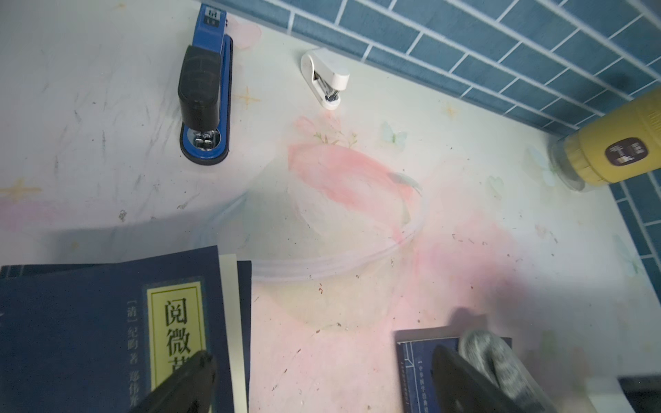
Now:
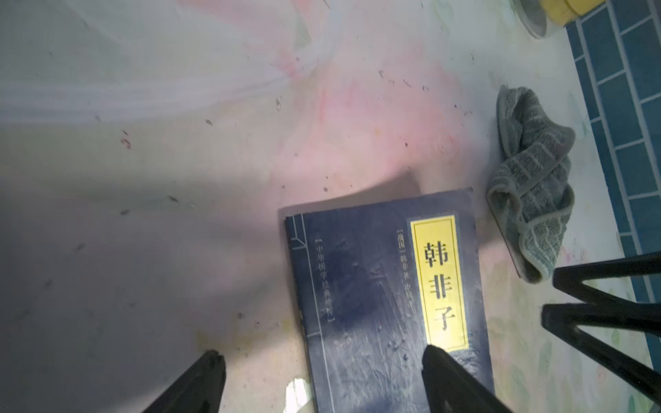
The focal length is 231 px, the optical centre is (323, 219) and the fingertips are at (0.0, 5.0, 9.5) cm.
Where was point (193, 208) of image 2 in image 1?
[348, 330]
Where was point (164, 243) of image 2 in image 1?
[333, 352]
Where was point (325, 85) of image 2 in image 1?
[419, 248]
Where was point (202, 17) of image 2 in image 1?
[356, 213]
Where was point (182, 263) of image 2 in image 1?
[341, 366]
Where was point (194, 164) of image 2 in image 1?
[349, 303]
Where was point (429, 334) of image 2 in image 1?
out of view
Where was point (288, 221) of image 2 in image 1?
[401, 346]
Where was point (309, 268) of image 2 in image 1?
[415, 382]
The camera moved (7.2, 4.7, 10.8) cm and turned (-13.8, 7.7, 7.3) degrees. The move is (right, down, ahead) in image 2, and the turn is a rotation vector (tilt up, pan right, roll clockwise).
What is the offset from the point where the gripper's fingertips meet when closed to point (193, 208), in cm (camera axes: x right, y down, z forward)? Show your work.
Match in image 1: (348, 330)
Lens distortion: small
Without the rotation = (348, 330) rotated by (13.8, -7.7, -7.3) degrees = (325, 265)
Parallax in x = 325 - 193 = 132 px
Pixels from centre = 325 - 323 = 2 px
Depth = (focal length * move right - pixels from centre * move ahead) / parallax = (231 * 7.2 - 2 * 10.8) / 132 = (1663.2 - 21.6) / 132 = 1641.6 / 132 = 12.4 cm
Right of the camera = (x - centre x) * depth / focal length = (193 - 323) * 12.4 / 231 = -7.0 cm
Down from the camera = (y - centre y) * depth / focal length = (208 - 219) * 12.4 / 231 = -0.6 cm
From the fingertips = (right, down, depth) - fingertips = (-7.0, -0.6, 12.4) - (0.0, 5.0, 9.5) = (-7.0, -5.6, 2.9) cm
Between the fingers? no
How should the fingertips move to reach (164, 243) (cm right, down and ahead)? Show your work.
Match in image 1: (333, 352)
Lens distortion: small
Without the rotation = (333, 352) rotated by (13.8, -7.7, -7.3) degrees = (314, 286)
Parallax in x = 314 - 164 = 150 px
Pixels from centre = 314 - 323 = -9 px
Depth = (focal length * move right - pixels from centre * move ahead) / parallax = (231 * 7.2 - (-9) * 10.8) / 150 = (1663.2 - (-97.2)) / 150 = 1760.4 / 150 = 11.7 cm
Right of the camera = (x - centre x) * depth / focal length = (164 - 323) * 11.7 / 231 = -8.1 cm
Down from the camera = (y - centre y) * depth / focal length = (243 - 219) * 11.7 / 231 = 1.2 cm
From the fingertips = (right, down, depth) - fingertips = (-8.1, 1.2, 11.7) - (0.0, 5.0, 9.5) = (-8.1, -3.8, 2.2) cm
Between the fingers? no
